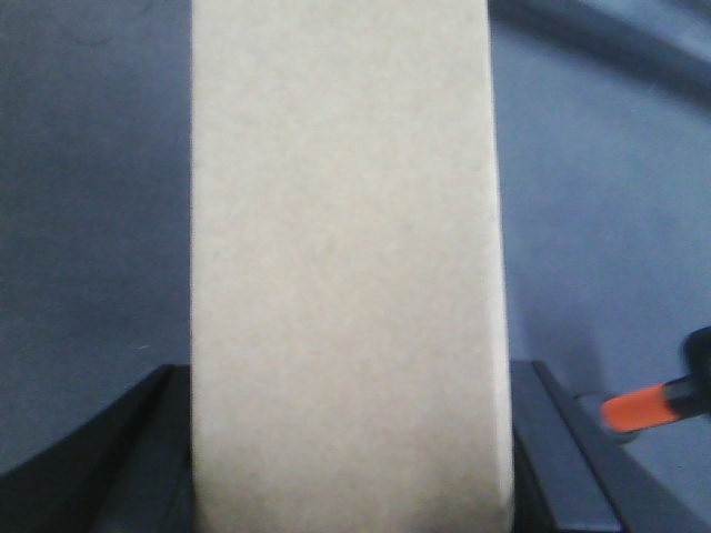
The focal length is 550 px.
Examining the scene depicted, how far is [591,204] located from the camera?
25.53 inches

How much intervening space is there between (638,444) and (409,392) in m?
0.559

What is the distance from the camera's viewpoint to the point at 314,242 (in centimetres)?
8.0

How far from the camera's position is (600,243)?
2.058ft

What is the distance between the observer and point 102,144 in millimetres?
425

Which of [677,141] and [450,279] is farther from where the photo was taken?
[677,141]

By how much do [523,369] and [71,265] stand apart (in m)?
0.356

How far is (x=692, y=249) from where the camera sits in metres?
0.698

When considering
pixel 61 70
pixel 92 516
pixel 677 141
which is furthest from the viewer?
pixel 677 141

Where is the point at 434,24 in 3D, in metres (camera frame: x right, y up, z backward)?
(0.015, 0.032, -0.084)

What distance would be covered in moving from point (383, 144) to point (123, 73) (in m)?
0.438

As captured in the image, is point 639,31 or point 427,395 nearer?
point 427,395

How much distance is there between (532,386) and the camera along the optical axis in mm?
88

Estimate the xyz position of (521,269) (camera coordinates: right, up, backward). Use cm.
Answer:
(18.5, -3.1, -55.7)

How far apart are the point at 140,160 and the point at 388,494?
1.322 ft

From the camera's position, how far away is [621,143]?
28.71 inches

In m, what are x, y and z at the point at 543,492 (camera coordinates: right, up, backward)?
(0.025, -0.031, -0.068)

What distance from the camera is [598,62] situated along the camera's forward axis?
785 mm

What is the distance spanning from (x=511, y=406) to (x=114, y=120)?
426 millimetres

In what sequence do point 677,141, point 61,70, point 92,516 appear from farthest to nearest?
point 677,141 > point 61,70 > point 92,516

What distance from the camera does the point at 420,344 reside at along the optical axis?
0.077 m

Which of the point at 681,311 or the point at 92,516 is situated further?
the point at 681,311

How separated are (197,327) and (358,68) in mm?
45
